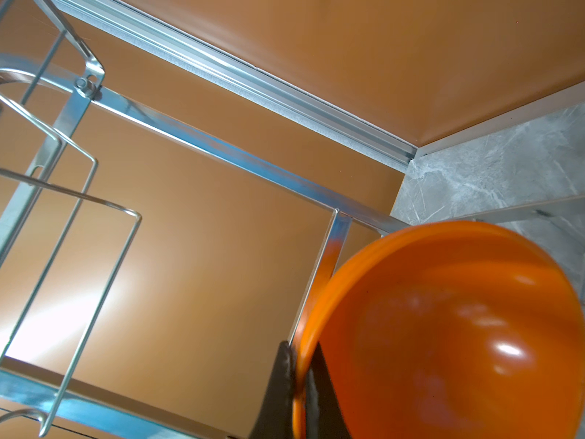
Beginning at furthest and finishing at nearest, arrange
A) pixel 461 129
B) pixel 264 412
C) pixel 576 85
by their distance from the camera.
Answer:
1. pixel 461 129
2. pixel 576 85
3. pixel 264 412

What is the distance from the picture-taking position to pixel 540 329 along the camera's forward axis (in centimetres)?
10.6

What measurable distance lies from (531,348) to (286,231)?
40.0cm

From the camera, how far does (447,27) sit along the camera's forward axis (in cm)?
21.8

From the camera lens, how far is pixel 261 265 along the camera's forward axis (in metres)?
0.490

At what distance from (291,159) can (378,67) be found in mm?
222

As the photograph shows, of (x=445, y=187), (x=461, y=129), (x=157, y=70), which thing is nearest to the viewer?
(x=445, y=187)

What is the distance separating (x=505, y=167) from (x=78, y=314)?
0.690m

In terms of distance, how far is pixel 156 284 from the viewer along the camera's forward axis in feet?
1.583

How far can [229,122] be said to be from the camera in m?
0.476

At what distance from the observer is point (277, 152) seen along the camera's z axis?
0.483 meters

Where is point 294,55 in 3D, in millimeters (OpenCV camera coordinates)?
(3, -228, 358)

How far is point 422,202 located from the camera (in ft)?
1.126

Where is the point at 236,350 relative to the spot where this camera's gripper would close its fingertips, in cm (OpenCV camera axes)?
(-11.2, 19.3, 39.9)

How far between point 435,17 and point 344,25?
0.094 m

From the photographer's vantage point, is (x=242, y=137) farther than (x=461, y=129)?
Yes

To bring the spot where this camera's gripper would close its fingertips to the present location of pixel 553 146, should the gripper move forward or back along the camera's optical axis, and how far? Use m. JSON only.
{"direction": "forward", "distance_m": 0.096}

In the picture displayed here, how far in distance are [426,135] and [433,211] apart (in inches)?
6.56

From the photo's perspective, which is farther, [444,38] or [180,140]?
[444,38]

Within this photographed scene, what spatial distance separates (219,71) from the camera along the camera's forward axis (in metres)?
0.451

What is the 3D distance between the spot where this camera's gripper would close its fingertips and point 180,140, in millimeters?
139

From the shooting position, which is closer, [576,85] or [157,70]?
[576,85]

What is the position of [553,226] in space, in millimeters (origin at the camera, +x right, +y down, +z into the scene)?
(188, 5, 171)

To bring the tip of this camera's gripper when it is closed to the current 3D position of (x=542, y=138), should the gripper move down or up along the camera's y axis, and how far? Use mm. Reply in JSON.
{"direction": "up", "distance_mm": 113}

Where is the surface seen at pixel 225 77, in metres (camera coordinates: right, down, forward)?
(-0.125, -0.248, 0.454)

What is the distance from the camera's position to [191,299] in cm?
48.6

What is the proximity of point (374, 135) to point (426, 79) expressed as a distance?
17.2 cm
